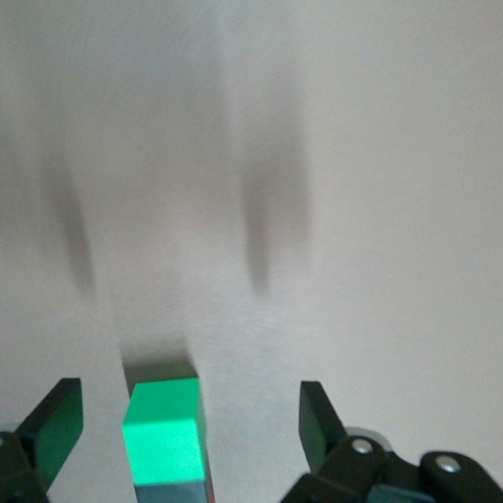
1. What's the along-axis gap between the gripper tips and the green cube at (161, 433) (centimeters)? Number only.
1.7
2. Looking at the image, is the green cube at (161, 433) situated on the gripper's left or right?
left
